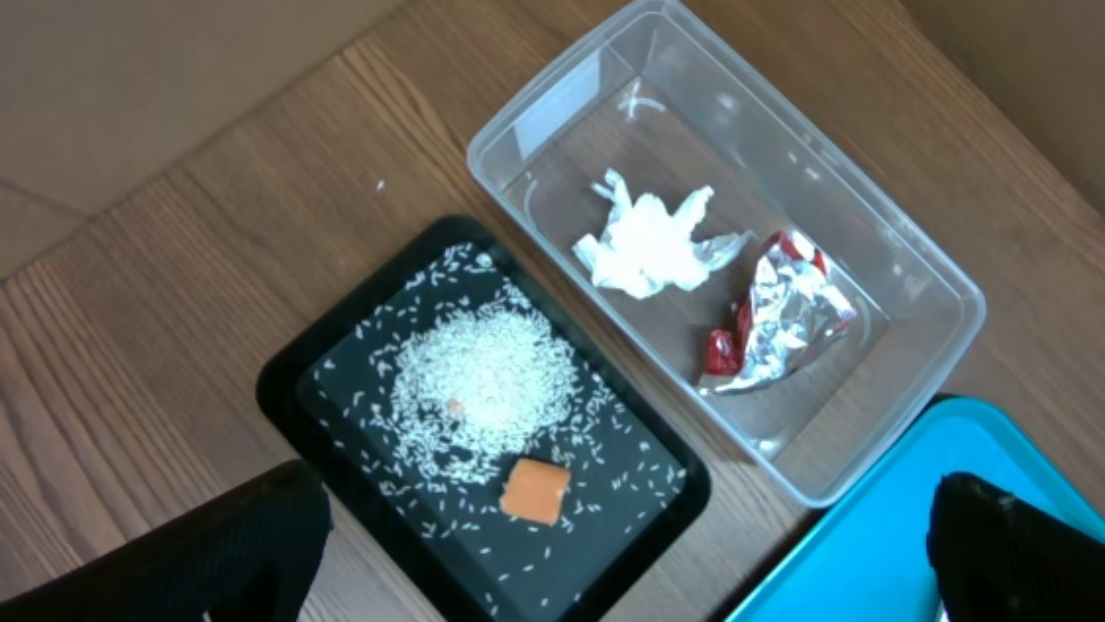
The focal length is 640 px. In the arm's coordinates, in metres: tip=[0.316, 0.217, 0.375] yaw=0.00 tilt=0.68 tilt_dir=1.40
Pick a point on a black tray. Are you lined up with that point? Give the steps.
Black tray: at (570, 564)
Spot straight below the gripper: (556, 423)
Offset right in the image ≈ 0.012 m
Offset up in the image ≈ -0.097 m
Image right, in the arm's axes = (cos(yaw), sin(yaw)) = (cos(0.00), sin(0.00)) = (1.000, 0.000)
Image up, in the arm's axes = (-sin(yaw), cos(yaw)) = (0.000, 1.000)
Move = offset right × image right + offset up × image up = 0.012 × (1.000, 0.000) + (-0.097) × (0.000, 1.000) = (0.012, -0.097) m
New position = tip + move = (0.316, 0.217) + (0.012, -0.097) = (0.328, 0.120) m
Length of the move = √(0.012² + (-0.097)²) = 0.098 m
Lined up (within 0.02 m)? 0.098 ≥ 0.02, so no
